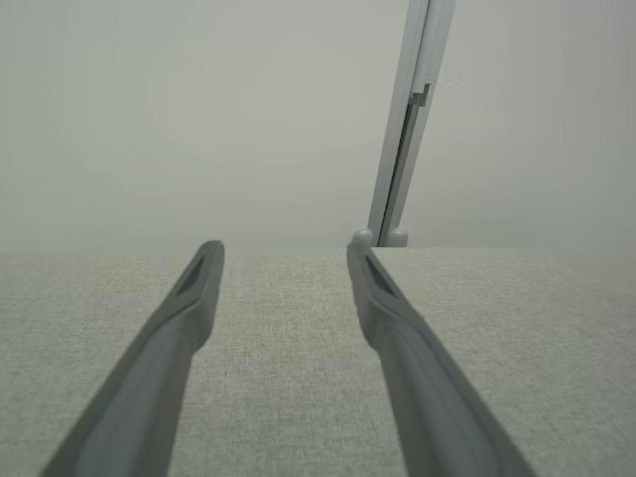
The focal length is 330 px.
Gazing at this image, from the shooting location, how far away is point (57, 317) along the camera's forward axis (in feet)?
0.657

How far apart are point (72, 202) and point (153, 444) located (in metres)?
0.611

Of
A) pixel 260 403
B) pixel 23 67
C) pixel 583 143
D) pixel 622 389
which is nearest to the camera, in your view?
pixel 260 403

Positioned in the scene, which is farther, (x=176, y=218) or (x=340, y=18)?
(x=176, y=218)

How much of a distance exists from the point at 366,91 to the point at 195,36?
264 millimetres

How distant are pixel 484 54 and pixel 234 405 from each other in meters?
0.597

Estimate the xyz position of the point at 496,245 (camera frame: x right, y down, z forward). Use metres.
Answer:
(0.376, 0.014, 0.706)

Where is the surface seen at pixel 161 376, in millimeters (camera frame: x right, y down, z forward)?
(-30, 27, 62)

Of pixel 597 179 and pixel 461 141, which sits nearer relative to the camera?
pixel 461 141

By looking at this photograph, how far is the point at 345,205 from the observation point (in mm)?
605

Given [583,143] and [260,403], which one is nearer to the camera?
[260,403]

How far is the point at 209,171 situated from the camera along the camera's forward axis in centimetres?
53.2

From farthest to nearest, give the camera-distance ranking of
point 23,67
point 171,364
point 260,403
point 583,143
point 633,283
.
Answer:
1. point 583,143
2. point 23,67
3. point 633,283
4. point 260,403
5. point 171,364

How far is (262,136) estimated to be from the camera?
51.7 cm

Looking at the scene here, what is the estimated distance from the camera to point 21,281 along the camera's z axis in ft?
0.770

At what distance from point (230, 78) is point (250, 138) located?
0.306 ft

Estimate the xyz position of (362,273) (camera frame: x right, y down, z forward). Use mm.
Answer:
(12, 9, 87)

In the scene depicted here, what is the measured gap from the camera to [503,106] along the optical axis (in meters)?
0.560

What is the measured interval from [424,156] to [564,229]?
0.379 metres

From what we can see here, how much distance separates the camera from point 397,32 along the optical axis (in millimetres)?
477

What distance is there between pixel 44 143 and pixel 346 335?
55.7 centimetres

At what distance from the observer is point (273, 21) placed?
0.441 m

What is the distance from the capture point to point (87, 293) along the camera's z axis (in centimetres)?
22.5
